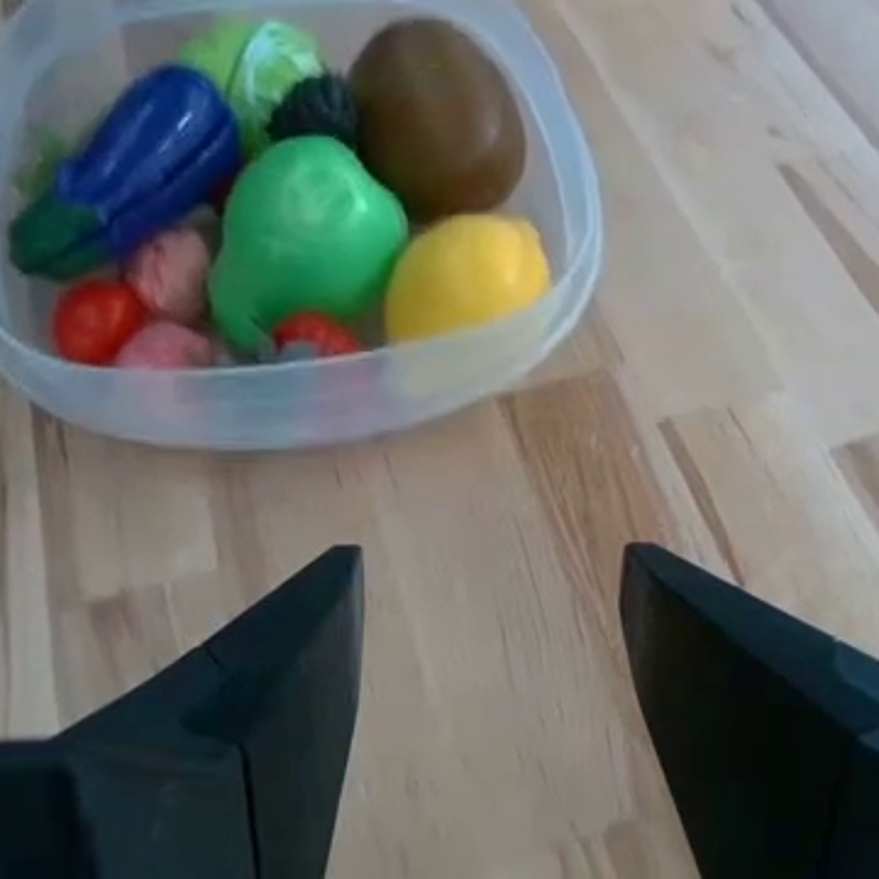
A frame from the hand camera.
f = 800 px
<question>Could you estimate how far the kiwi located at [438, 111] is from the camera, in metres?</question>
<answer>0.225 metres.</answer>
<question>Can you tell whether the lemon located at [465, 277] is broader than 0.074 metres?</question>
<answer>No.</answer>
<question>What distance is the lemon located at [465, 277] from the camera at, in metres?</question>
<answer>0.205 metres.</answer>
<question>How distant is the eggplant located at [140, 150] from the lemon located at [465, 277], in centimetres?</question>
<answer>9.1 centimetres.</answer>
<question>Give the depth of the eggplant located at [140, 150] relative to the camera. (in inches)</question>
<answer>8.1 inches.</answer>
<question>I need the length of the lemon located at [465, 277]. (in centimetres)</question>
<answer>4.4 centimetres.</answer>
